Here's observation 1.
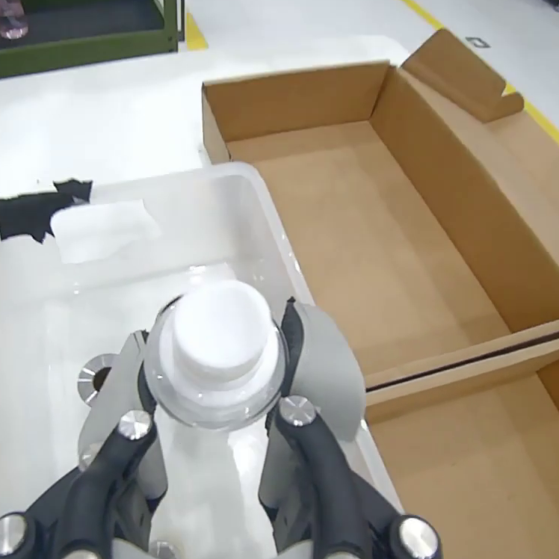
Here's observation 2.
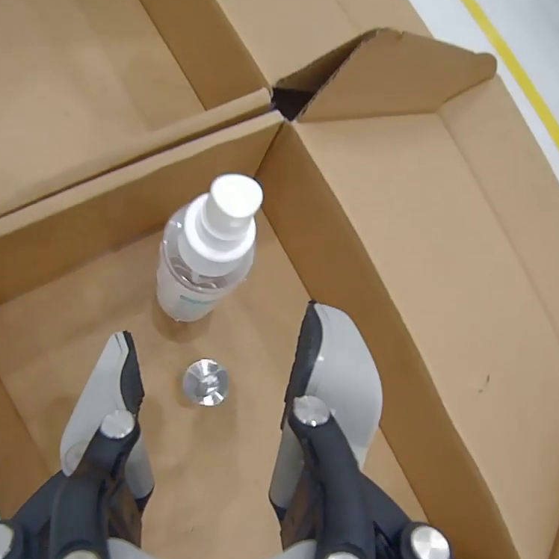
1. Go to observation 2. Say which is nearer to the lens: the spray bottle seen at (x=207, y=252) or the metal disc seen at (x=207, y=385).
spray bottle
